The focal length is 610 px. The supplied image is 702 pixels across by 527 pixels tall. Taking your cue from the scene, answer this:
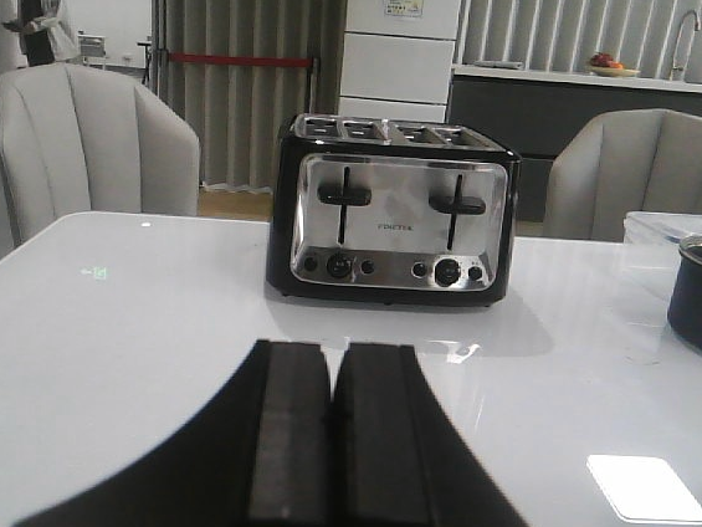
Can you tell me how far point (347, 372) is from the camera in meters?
0.11

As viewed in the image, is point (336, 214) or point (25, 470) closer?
point (25, 470)

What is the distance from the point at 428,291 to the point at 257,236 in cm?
31.1

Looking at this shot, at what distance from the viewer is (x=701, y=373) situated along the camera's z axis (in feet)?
1.92

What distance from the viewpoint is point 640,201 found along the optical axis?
1.75 m

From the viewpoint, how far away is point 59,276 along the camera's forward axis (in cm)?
67.6

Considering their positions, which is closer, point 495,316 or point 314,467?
point 314,467

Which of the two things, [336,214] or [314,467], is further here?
[336,214]

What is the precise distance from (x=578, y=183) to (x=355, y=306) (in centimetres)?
125.5

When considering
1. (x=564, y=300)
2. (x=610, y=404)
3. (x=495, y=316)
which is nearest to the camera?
(x=610, y=404)

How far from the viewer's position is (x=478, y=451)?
1.449 ft

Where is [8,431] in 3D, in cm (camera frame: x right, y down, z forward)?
(-23.2, 11.4, 41.3)

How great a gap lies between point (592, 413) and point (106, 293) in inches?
18.91

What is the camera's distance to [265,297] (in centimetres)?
66.3

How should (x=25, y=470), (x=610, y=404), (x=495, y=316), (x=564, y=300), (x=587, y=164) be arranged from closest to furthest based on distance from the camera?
(x=25, y=470) < (x=610, y=404) < (x=495, y=316) < (x=564, y=300) < (x=587, y=164)

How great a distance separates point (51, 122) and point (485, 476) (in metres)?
1.58

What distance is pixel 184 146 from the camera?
159.5cm

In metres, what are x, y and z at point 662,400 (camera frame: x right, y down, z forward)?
(0.264, 0.116, 0.531)

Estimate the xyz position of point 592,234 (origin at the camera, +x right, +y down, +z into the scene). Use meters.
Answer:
(0.695, -0.085, 1.786)

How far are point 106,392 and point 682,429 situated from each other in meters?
0.45

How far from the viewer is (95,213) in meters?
0.91

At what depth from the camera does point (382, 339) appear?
0.59 meters

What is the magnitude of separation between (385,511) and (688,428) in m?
0.51
